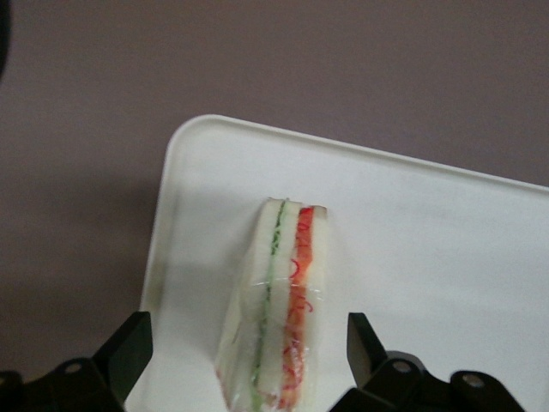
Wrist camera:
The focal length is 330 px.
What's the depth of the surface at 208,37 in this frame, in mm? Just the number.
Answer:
249
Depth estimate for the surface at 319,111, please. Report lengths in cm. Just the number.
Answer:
26
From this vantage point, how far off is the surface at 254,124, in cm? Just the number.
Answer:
25
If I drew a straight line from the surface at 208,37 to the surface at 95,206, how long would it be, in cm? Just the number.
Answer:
15
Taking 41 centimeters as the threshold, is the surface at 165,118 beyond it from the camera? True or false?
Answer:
false
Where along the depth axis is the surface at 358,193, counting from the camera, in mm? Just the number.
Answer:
266
